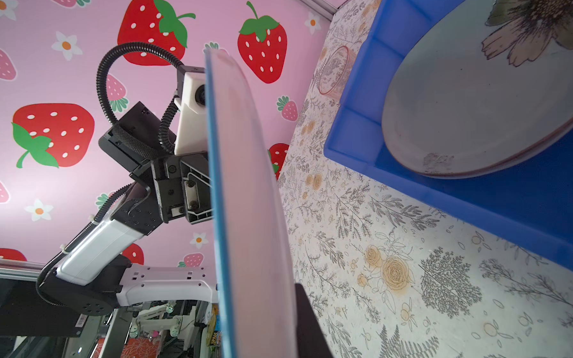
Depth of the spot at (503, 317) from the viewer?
19.5 centimeters

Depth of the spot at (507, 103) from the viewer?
20.3 centimeters

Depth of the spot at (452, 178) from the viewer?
22.8 centimeters

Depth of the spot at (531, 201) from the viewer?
19.3 centimeters

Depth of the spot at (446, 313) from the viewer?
23.1 centimeters

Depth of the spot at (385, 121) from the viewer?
32.0 centimeters

